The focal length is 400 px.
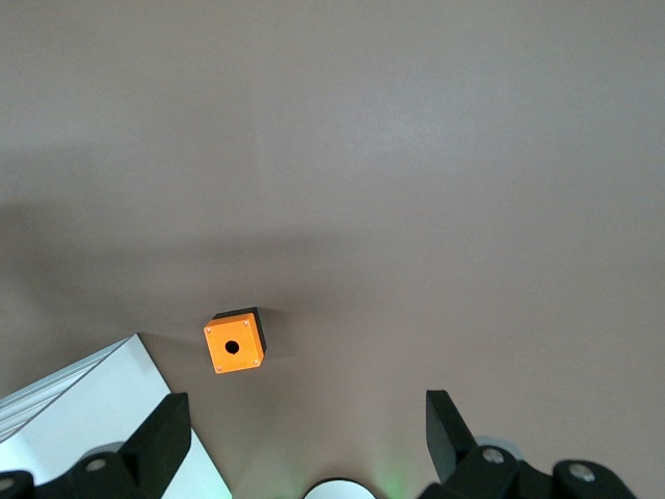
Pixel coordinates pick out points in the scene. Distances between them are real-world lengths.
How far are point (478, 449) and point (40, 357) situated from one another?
2.653 ft

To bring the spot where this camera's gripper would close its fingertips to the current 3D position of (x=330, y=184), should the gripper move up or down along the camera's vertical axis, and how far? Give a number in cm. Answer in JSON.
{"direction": "up", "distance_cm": 16.3}

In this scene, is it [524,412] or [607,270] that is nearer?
[607,270]

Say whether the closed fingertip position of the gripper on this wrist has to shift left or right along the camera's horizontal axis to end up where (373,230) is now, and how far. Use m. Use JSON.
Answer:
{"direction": "right", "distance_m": 0.072}

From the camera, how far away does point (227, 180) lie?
627mm

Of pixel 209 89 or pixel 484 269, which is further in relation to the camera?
pixel 484 269

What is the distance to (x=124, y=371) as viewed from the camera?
0.602 meters

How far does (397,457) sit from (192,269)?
1.611ft

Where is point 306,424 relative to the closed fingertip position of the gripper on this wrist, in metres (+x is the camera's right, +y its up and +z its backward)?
(-0.040, -0.248, -0.546)

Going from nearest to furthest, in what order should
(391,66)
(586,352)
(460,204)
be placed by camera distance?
(391,66) < (460,204) < (586,352)

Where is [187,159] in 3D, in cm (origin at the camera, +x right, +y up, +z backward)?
(-22.8, 14.2, -62.1)

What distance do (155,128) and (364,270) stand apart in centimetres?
39.2

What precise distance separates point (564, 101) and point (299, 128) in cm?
40.0

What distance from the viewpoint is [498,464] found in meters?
0.100

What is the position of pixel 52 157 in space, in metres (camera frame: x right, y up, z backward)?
(-0.441, 0.146, -0.622)

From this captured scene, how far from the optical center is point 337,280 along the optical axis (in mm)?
656

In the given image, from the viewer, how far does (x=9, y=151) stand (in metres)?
0.620

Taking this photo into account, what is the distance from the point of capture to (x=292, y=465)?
28.62 inches

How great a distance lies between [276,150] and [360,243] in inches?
7.66

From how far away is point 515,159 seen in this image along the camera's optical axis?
2.018 feet

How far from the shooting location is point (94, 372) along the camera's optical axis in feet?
1.781

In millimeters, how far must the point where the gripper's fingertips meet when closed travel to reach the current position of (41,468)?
417

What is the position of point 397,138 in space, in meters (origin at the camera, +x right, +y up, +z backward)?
(0.095, 0.171, -0.611)

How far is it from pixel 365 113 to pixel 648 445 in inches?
29.99

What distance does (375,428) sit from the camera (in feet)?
2.329

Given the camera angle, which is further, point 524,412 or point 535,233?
point 524,412

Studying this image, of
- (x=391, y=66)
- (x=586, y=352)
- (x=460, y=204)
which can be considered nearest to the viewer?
(x=391, y=66)
